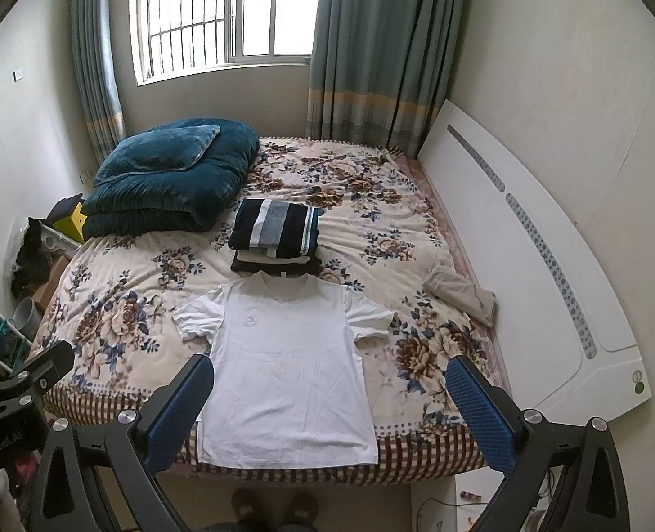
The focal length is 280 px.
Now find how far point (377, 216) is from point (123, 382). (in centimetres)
The distance is about 122.0 centimetres.

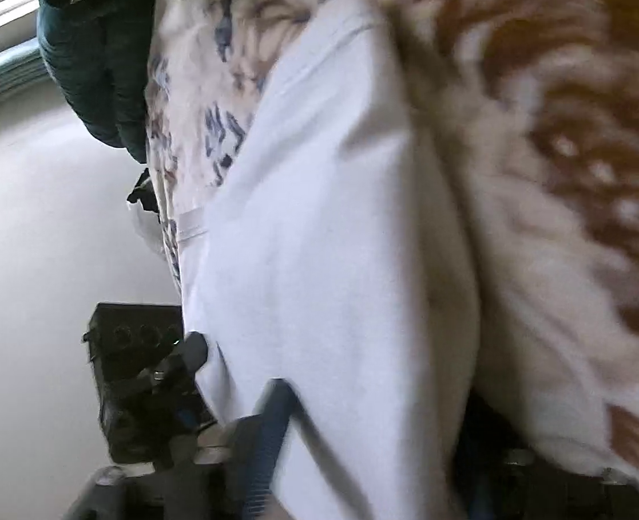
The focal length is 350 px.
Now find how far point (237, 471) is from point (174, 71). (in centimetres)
The distance is about 37.3 centimetres.

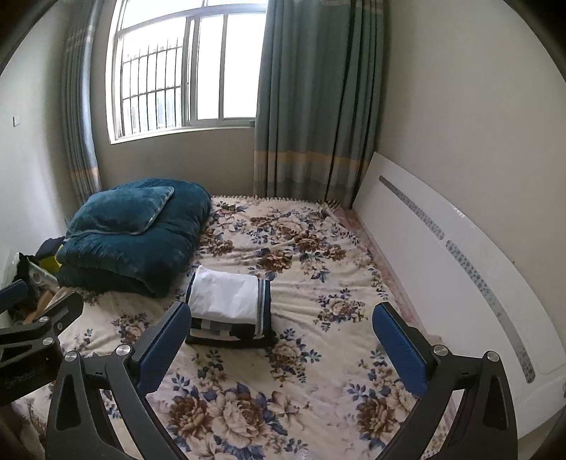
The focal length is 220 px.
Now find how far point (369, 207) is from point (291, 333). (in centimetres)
The distance is about 110.5 centimetres.

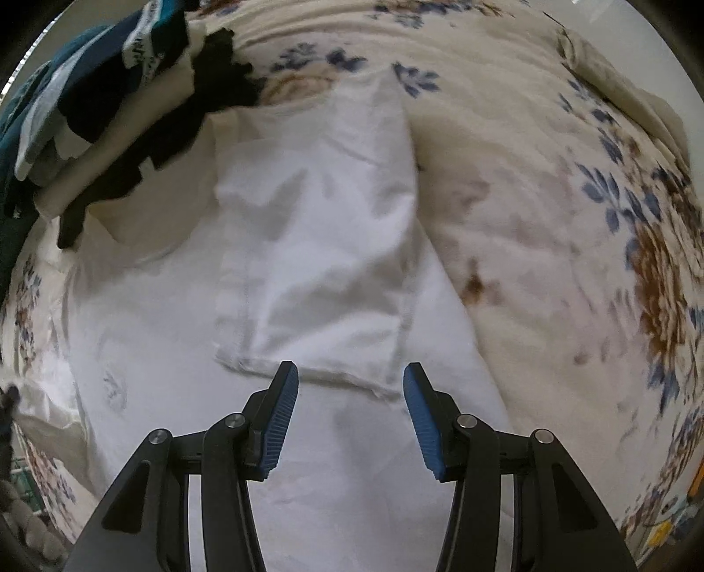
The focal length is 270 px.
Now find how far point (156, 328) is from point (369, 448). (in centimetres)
The distance is about 17.4 centimetres.

